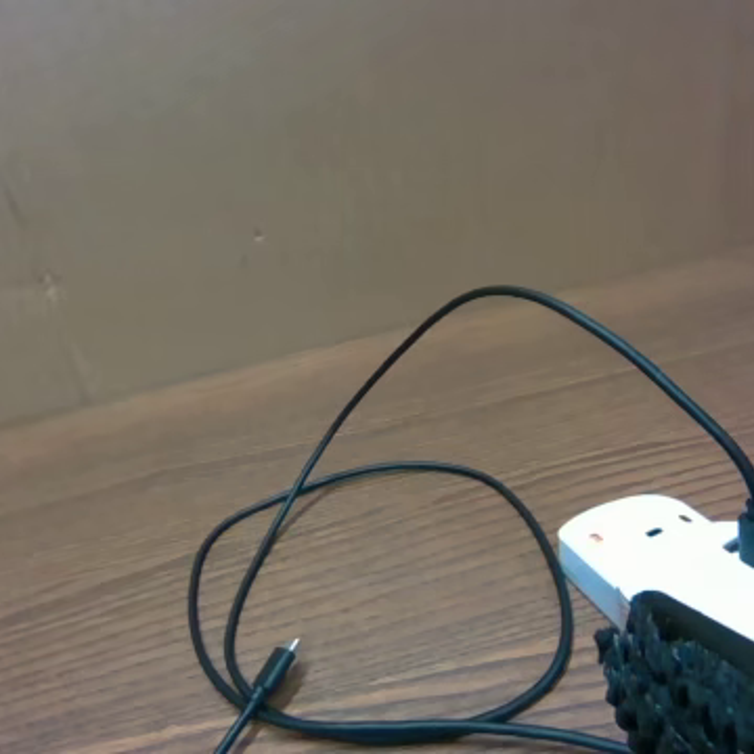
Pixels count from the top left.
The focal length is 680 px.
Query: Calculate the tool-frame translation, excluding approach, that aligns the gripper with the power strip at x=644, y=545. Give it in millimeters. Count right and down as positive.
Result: (153, 122)
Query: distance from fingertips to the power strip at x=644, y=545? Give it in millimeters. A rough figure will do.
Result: 259
